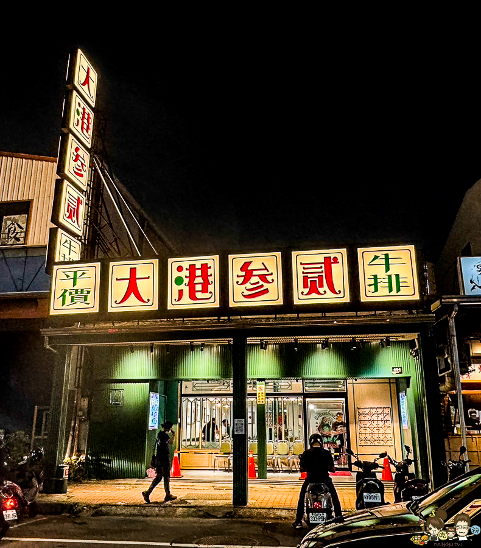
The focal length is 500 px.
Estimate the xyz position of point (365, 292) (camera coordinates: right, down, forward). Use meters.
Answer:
(2.97, 0.44, 11.84)

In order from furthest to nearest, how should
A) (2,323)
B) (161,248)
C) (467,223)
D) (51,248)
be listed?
(161,248)
(467,223)
(2,323)
(51,248)

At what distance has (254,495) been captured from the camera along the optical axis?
44.0 ft

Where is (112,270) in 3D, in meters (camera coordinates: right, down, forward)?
(-3.34, -0.10, 13.03)

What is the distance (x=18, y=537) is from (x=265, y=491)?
6970mm

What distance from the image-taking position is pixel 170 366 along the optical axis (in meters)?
16.9

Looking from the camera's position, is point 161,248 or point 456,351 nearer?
point 456,351

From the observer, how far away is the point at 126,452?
53.4ft

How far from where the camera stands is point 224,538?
930cm

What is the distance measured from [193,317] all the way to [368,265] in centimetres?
451

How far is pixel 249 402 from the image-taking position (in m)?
17.8

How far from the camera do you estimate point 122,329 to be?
1319 centimetres

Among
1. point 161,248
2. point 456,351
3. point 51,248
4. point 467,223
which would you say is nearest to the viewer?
point 456,351

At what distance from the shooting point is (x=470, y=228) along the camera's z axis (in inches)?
856

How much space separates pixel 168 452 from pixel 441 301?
779cm

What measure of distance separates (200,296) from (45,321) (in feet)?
17.6

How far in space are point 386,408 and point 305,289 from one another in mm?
7086

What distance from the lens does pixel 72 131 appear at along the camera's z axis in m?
14.9

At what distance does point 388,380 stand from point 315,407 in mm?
2661

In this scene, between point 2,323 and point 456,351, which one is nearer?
point 456,351

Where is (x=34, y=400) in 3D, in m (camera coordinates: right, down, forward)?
(-6.83, 4.21, 16.50)

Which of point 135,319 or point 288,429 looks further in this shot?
point 288,429

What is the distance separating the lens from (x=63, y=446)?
13812 mm
